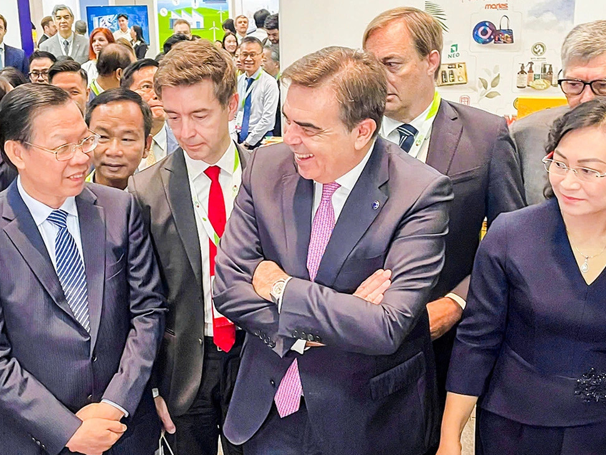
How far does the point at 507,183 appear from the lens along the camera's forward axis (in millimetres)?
2353

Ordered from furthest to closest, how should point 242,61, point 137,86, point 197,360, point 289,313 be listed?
point 242,61, point 137,86, point 197,360, point 289,313

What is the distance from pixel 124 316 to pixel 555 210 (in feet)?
4.33

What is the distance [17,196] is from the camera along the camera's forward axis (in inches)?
79.1

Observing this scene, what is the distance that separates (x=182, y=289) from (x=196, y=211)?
260mm

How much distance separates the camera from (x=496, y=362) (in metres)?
2.03

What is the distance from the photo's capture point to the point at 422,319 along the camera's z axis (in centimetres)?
200

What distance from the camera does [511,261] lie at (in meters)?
1.91

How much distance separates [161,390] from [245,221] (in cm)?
70

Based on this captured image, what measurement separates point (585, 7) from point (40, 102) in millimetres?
3778

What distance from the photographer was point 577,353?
1.85m

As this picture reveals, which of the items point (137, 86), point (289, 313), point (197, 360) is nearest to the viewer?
point (289, 313)

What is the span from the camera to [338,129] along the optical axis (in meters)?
1.84

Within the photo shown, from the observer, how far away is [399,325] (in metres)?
1.75

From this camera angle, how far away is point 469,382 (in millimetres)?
2018

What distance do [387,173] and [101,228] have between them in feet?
2.89

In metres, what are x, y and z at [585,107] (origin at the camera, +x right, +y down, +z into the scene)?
(0.76, -0.32, 1.85)

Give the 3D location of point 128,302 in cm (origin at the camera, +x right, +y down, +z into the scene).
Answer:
(-55, 24, 212)

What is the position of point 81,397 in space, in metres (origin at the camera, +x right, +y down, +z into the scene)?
(-0.66, 0.50, 2.00)

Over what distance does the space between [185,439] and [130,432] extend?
318 millimetres

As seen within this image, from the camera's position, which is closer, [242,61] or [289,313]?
[289,313]

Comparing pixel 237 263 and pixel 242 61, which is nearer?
pixel 237 263

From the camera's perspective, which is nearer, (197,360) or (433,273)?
(433,273)
